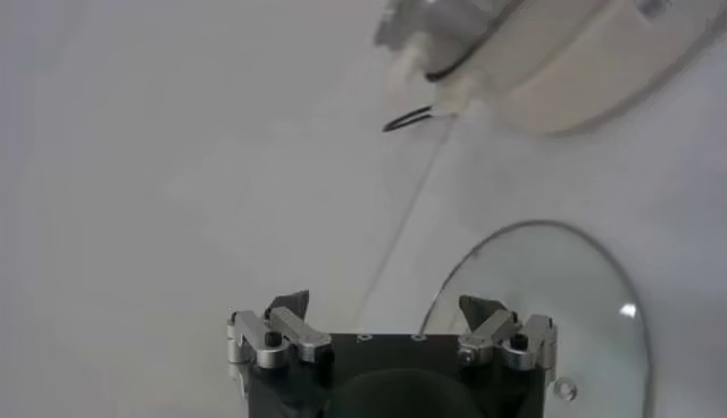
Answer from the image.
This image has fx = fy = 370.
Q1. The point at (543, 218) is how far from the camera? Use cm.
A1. 37.4 cm.

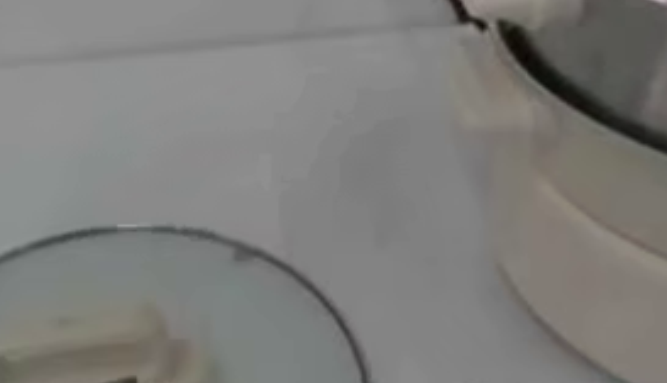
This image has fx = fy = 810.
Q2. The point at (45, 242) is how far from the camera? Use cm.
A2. 49.3 cm.

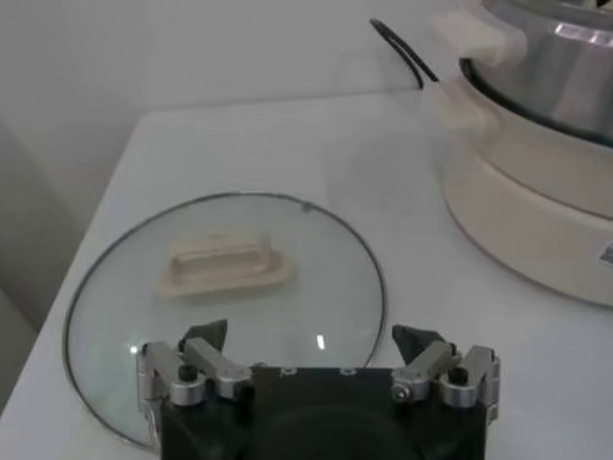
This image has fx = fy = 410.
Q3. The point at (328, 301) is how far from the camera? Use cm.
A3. 36.3 cm.

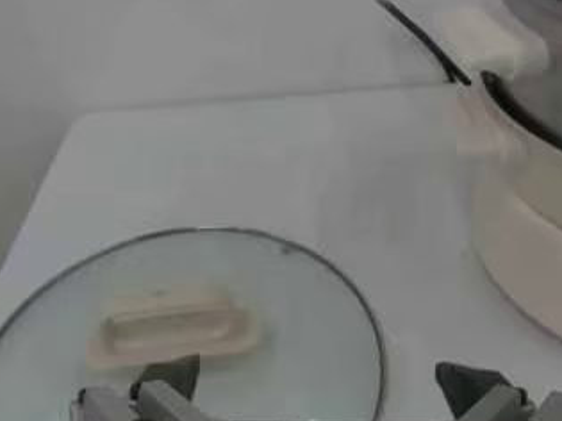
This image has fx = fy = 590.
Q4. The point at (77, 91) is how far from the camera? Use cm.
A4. 68.4 cm.

